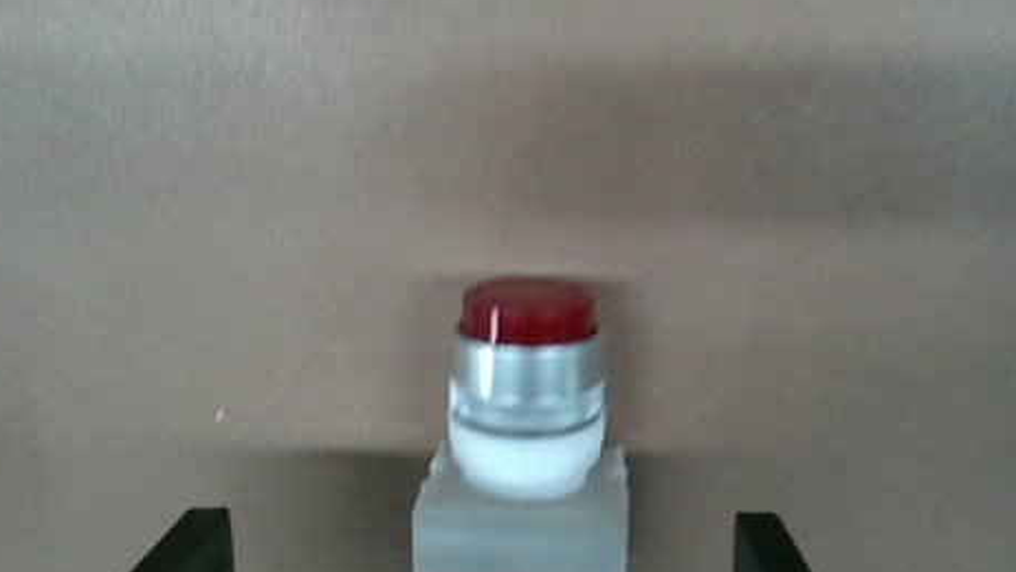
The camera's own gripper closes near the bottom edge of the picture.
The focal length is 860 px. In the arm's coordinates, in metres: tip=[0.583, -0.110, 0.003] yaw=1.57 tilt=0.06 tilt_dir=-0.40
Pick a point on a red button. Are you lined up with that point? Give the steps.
Red button: pixel (524, 529)
Spot straight below the gripper: (483, 560)
Error right in the picture ~ 0.009 m
Error up in the picture ~ 0.015 m
Picture right, in the arm's axes = (cos(yaw), sin(yaw)) = (cos(1.57), sin(1.57)) = (0.001, 1.000)
Picture up, in the arm's axes = (-sin(yaw), cos(yaw)) = (-1.000, 0.001)
Move = error right * picture right + error up * picture up = 0.009 * (0.001, 1.000) + 0.015 * (-1.000, 0.001) = (-0.015, 0.009) m
Target = tip + move = (0.583, -0.110) + (-0.015, 0.009) = (0.568, -0.101) m
Length of the move = sqrt((-0.015)**2 + 0.009**2) = 0.017 m
Lined up (within 0.02 m)? 0.017 < 0.02, so yes
